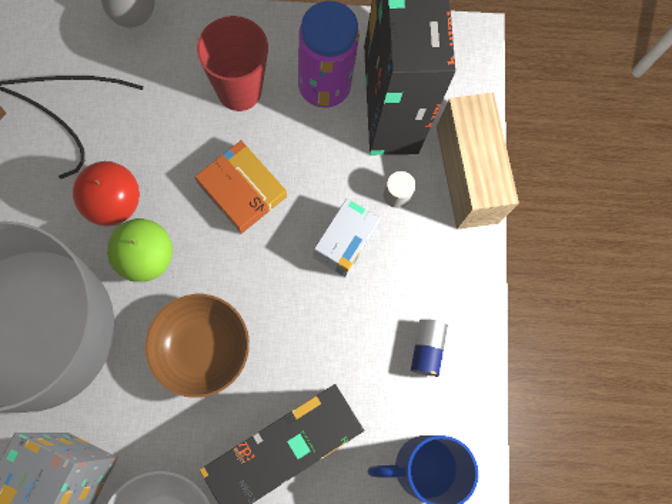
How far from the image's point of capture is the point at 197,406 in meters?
0.825

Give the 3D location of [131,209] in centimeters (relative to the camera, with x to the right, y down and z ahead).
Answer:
(-24.1, -5.1, 83.7)

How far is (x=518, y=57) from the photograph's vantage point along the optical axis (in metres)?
1.807

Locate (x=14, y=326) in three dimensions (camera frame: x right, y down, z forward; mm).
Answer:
(-380, 88, 831)

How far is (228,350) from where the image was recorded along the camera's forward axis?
838 mm

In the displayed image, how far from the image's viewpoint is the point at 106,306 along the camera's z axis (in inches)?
31.89

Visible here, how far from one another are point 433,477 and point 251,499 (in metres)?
0.221

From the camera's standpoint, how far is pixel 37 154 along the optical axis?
889 millimetres

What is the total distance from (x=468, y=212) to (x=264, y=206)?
240 millimetres

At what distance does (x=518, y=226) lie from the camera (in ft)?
5.577

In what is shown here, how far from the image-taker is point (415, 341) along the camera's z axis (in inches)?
33.13

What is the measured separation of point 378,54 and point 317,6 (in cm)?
8.7

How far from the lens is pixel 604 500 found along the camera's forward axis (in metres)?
1.560

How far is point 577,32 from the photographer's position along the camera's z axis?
6.016 ft

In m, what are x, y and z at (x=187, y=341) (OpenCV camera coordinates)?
(-0.175, 0.106, 0.839)
